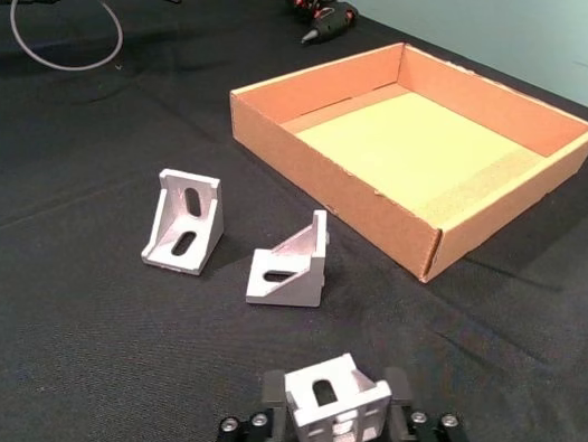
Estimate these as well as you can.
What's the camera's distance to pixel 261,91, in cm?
35.0 cm

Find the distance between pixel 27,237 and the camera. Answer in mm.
265 mm

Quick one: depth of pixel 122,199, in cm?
29.7 cm

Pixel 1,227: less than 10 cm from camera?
No

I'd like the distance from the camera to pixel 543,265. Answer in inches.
10.6 in

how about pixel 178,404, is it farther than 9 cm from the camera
Yes

